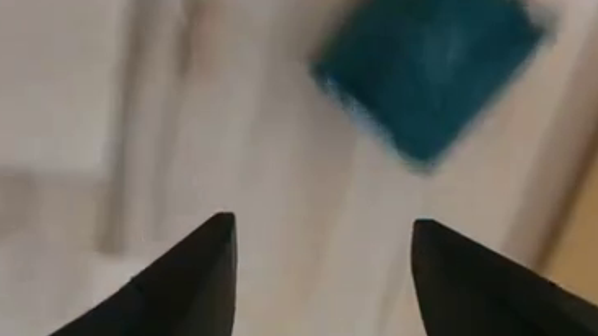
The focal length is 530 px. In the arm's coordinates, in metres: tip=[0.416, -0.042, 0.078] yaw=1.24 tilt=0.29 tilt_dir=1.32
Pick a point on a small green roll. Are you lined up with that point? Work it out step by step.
Small green roll: pixel (430, 56)
Going straight down, the gripper lands at: (243, 125)
Error right in the image ≈ 0.055 m
Error up in the image ≈ 0.025 m
Image right, in the arm's axes = (cos(yaw), sin(yaw)) = (cos(1.24), sin(1.24)) = (0.325, 0.946)
Image up, in the arm's axes = (-sin(yaw), cos(yaw)) = (-0.946, 0.325)
Move = error right × image right + error up × image up = 0.055 × (0.325, 0.946) + 0.025 × (-0.946, 0.325) = (-0.006, 0.060) m
New position = tip + move = (0.416, -0.042) + (-0.006, 0.060) = (0.410, 0.018) m
Distance to move = √((-0.006)² + 0.060²) = 0.060 m
Lined up (within 0.02 m)? 0.060 ≥ 0.02, so no
